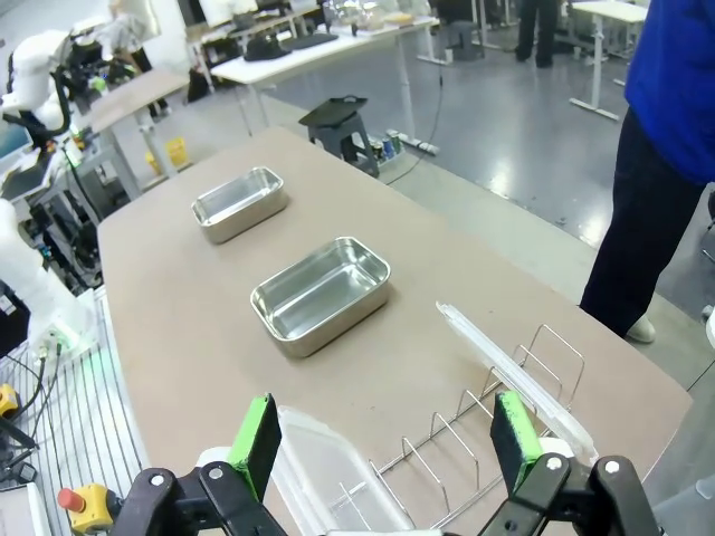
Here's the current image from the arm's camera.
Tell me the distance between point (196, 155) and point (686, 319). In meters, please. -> 3.768
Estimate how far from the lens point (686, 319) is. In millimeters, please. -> 1343
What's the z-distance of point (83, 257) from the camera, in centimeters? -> 214.8
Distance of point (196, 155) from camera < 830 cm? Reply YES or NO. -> YES.
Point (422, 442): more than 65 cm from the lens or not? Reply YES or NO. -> NO.
